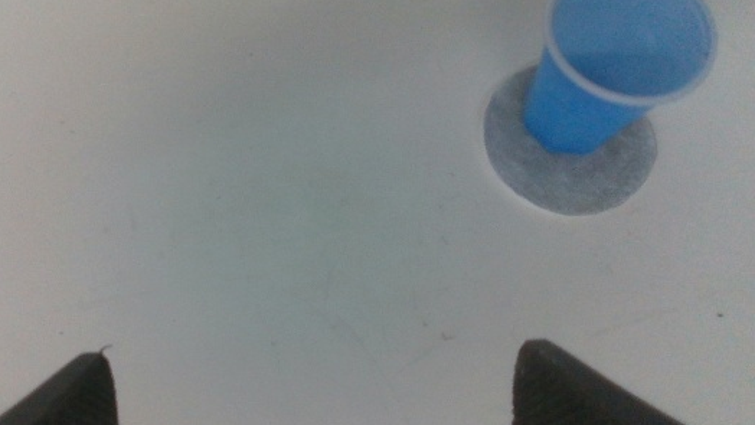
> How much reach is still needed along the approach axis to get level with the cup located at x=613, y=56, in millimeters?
210
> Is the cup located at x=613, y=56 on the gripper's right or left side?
right
